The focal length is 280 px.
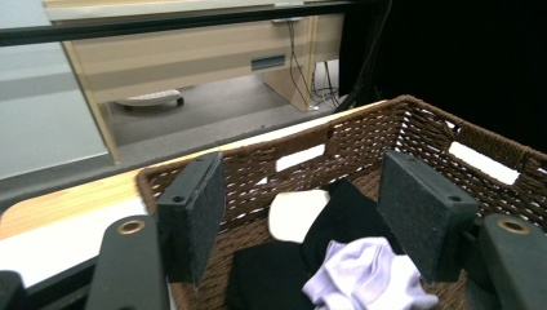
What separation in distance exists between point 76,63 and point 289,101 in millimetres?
1272

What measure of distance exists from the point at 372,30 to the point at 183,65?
0.995m

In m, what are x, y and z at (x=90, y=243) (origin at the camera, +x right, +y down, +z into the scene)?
(-0.220, 0.108, 0.335)

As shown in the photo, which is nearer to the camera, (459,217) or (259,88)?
(459,217)

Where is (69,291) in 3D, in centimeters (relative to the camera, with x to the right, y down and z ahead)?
(-4.4, 3.0, 6.0)

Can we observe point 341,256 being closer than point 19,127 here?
Yes

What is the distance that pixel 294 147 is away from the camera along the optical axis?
0.347 metres

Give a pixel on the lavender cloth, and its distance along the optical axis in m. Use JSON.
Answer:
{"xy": [368, 274], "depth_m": 0.275}

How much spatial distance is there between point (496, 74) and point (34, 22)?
1815 millimetres

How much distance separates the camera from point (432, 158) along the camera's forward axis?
0.401 m

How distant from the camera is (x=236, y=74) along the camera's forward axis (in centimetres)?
155.6

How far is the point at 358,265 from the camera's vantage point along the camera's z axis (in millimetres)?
280

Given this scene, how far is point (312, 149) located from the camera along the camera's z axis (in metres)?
0.376

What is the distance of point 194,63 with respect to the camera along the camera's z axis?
4.655ft

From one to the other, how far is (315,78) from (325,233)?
5.565 ft

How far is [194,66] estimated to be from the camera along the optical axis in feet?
4.673

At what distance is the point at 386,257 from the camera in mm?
281

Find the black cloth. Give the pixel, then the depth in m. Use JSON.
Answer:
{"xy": [268, 274], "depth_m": 0.294}

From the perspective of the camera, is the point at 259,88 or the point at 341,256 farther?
the point at 259,88
